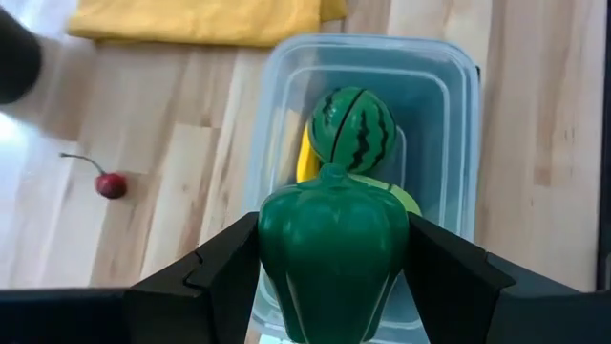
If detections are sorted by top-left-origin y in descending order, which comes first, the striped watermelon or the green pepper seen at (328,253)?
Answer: The green pepper
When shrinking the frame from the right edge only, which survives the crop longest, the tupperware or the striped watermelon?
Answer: The striped watermelon
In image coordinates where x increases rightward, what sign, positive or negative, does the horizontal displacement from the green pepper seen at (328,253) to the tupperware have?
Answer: Positive
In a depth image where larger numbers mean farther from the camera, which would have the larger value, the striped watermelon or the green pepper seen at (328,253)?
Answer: The striped watermelon
